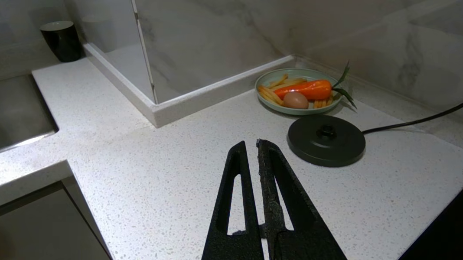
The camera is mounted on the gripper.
For a two-finger grasp, how wide is the dark lid @ (326, 141) in cm?
13.6 centimetres

